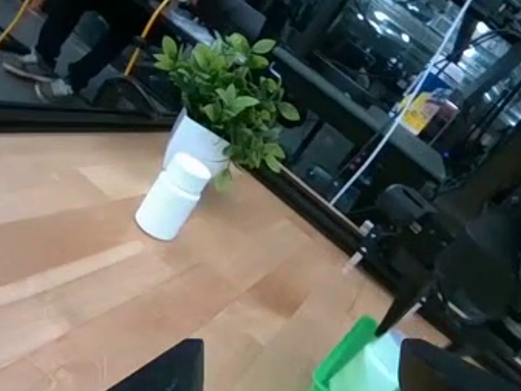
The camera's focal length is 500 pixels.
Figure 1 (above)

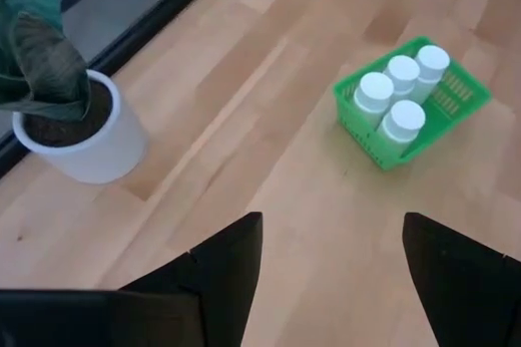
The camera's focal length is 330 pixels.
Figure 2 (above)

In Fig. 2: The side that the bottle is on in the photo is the right.
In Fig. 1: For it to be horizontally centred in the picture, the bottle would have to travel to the right.
